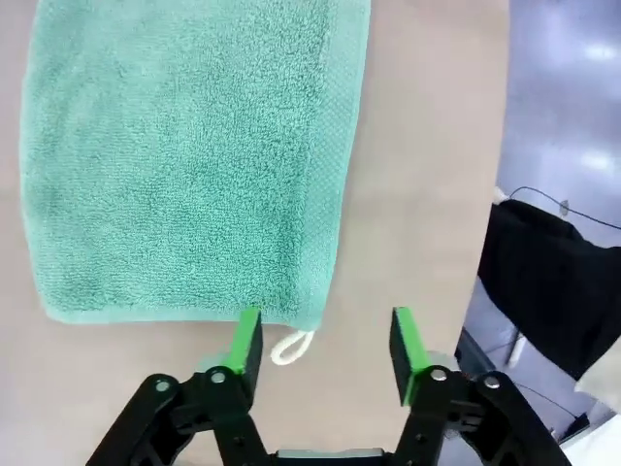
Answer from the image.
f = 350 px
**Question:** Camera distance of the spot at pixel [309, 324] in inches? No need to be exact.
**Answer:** The estimated depth of the spot at pixel [309, 324] from the camera is 8 inches.

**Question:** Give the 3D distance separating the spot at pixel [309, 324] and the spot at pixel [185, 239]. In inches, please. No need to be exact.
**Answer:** The spot at pixel [309, 324] and the spot at pixel [185, 239] sit about 4 inches from each other.

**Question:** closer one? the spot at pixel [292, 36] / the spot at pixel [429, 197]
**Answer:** The spot at pixel [292, 36] and the spot at pixel [429, 197] differ in depth, and the closer of them is the spot at pixel [292, 36].

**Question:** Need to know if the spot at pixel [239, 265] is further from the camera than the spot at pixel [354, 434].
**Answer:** No.

